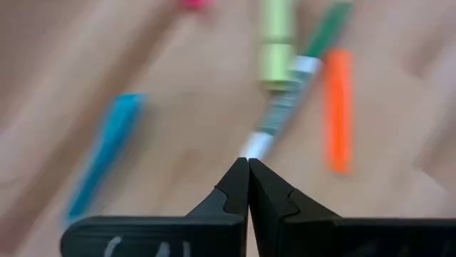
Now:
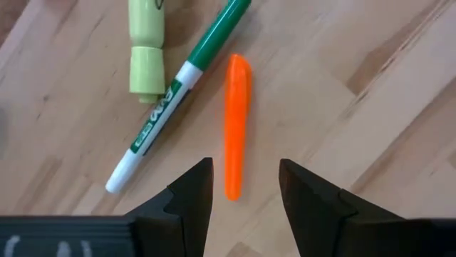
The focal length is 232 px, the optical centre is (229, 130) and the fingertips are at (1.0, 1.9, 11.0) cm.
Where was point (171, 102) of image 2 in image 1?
[303, 89]
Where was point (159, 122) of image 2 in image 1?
[291, 106]
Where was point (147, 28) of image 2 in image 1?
[285, 29]
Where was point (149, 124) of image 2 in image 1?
[283, 108]
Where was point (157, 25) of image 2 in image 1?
[292, 25]
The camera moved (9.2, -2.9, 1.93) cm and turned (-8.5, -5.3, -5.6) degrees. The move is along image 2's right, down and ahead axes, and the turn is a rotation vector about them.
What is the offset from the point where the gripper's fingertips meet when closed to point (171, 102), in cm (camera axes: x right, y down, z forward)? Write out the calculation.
Match in image 1: (303, 89)
Lens distortion: small
Without the rotation = (303, 89) rotated by (8.5, 5.3, 5.6) degrees = (336, 59)
Shift in x = 336 − 171 = 165 px
Pixels from centre = 336 − 229 = 107 px
Depth = (focal length × move right − pixels from centre × move ahead) ÷ shift = (232 × 9.2 − 107 × 1.93) ÷ 165 = (2134.4 − 206.51) ÷ 165 = 1927.89 ÷ 165 = 11.7 cm
Right of the camera = (x − centre x) × depth ÷ focal length = (171 − 229) × 11.7 ÷ 232 = -2.9 cm
Down from the camera = (y − centre y) × depth ÷ focal length = (102 − 130) × 11.7 ÷ 232 = -1.4 cm
Offset = (right, down, depth) − fingertips = (-2.9, -1.4, 11.7) − (1.0, 1.9, 11.0) = (-3.9, -3.3, 0.7) cm
Is that point where the fingertips would close? no
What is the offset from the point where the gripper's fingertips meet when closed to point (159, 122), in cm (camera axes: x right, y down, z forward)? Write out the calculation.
Match in image 1: (291, 106)
Lens distortion: small
Without the rotation = (291, 106) rotated by (8.5, 5.3, 5.6) degrees = (321, 77)
Shift in x = 321 − 159 = 162 px
Pixels from centre = 321 − 229 = 92 px
Depth = (focal length × move right − pixels from centre × move ahead) ÷ shift = (232 × 9.2 − 92 × 1.93) ÷ 162 = (2134.4 − 177.56) ÷ 162 = 1956.84 ÷ 162 = 12.1 cm
Right of the camera = (x − centre x) × depth ÷ focal length = (159 − 229) × 12.1 ÷ 232 = -3.7 cm
Down from the camera = (y − centre y) × depth ÷ focal length = (122 − 130) × 12.1 ÷ 232 = -0.4 cm
Offset = (right, down, depth) − fingertips = (-3.7, -0.4, 12.1) − (1.0, 1.9, 11.0) = (-4.7, -2.3, 1.1) cm
Is that point where the fingertips would close? no
